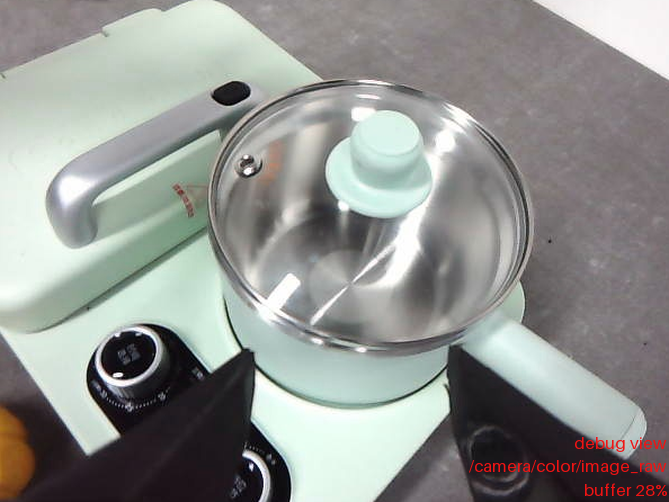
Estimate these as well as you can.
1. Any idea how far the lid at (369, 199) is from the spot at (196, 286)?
about 14.1 centimeters
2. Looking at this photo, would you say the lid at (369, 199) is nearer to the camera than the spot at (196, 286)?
yes
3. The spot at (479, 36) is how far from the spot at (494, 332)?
about 43.7 centimeters
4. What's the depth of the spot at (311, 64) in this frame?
about 51.5 centimeters
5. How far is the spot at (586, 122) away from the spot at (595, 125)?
about 0.9 centimeters
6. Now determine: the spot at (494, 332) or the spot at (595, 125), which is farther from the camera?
the spot at (595, 125)
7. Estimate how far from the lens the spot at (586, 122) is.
about 50.4 centimeters
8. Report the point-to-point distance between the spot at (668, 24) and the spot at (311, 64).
about 38.4 centimeters
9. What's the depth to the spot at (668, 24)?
about 52.8 centimeters
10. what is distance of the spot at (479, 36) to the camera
about 56.6 centimeters
